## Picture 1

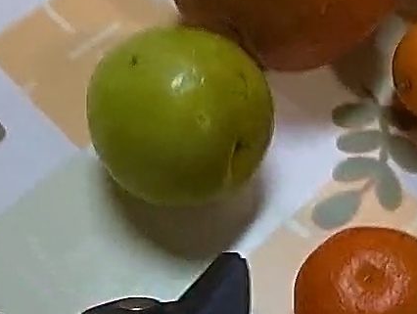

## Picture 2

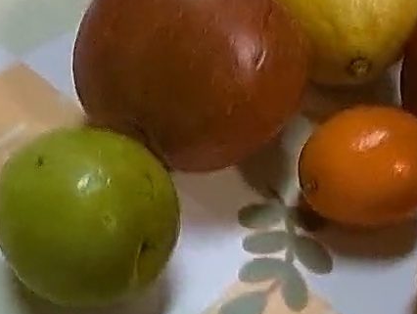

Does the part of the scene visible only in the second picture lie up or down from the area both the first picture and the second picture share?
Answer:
Up.
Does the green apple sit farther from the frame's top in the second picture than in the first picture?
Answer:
Yes.
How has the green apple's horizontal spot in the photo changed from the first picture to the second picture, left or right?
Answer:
Left.
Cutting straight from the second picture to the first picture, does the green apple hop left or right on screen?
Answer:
Right.
